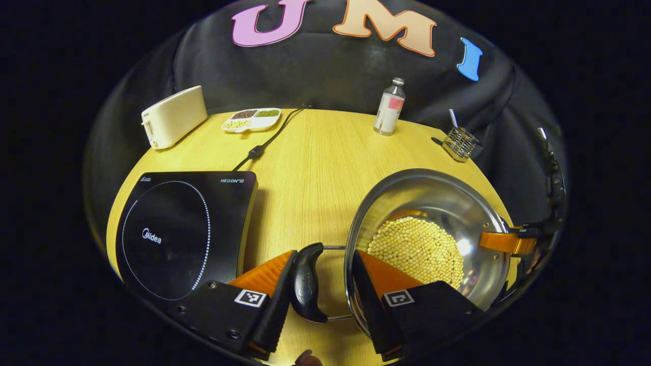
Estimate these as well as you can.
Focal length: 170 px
Q: how far is the steel pot at (437, 197) from the bottle at (390, 107) in real life
A. 15 centimetres
B. 28 centimetres
A: B
Q: What's the straight distance from the black loop handle at (307, 282) over to pixel (433, 280)?
A. 34 centimetres
B. 8 centimetres
C. 72 centimetres
D. 17 centimetres
A: D
Q: How far is the black loop handle at (307, 282) from me, looking through this camera?
A. 15 centimetres
B. 10 centimetres
C. 6 centimetres
A: B
Q: Order the steel pot at (437, 197) and the bottle at (390, 107) by distance to the camera: which is closest?
A. the bottle
B. the steel pot
A: B
Q: please estimate depth for pixel (257, 185)
A. 20 centimetres
B. 33 centimetres
A: A
Q: Checking: how far is pixel (198, 190) from pixel (304, 88)?
A. 48 centimetres
B. 104 centimetres
A: A
